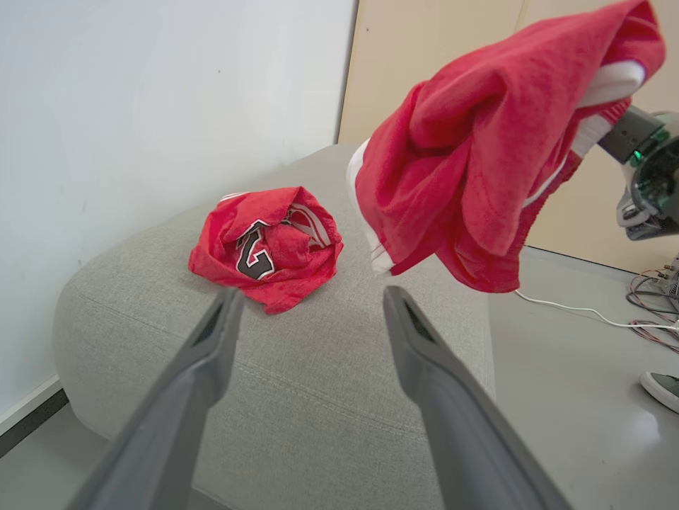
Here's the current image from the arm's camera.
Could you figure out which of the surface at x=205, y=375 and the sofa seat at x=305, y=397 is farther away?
the sofa seat at x=305, y=397
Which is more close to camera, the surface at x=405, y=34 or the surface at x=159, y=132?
the surface at x=159, y=132
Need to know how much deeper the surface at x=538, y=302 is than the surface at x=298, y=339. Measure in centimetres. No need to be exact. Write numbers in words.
eighty centimetres
